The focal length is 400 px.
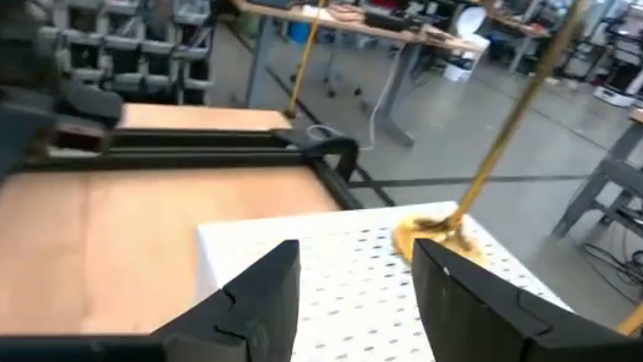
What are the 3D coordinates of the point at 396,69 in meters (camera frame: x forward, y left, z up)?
(2.842, -0.537, 0.799)

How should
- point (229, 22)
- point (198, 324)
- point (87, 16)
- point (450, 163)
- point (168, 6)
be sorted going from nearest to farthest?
point (198, 324) → point (87, 16) → point (168, 6) → point (450, 163) → point (229, 22)

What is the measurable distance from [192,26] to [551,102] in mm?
4888

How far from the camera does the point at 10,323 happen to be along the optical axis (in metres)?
0.28

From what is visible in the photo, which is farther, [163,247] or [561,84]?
[561,84]

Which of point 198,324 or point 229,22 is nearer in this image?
point 198,324

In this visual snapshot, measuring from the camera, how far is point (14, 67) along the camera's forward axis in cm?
20.8

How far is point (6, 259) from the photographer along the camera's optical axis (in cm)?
32.6

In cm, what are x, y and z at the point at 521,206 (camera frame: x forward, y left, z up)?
(256.8, -129.8, -16.4)

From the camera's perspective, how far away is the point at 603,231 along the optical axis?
2555 millimetres

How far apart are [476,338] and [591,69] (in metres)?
6.68

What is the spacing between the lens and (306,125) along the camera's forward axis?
2.69 metres

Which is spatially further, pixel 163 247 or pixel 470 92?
pixel 470 92

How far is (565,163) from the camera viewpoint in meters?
3.49

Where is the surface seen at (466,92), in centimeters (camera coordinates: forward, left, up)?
(453.8, -165.4, 101.1)

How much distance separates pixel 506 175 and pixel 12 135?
10.203ft

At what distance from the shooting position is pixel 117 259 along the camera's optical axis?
359 mm

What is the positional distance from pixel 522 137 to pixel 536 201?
1274 mm

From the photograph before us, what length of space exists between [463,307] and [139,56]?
2.04 meters

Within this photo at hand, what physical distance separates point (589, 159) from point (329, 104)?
2.62 metres

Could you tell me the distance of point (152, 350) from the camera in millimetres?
34

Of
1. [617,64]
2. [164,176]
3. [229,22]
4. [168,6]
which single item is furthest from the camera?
[617,64]

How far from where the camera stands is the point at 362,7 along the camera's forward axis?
2.73 metres
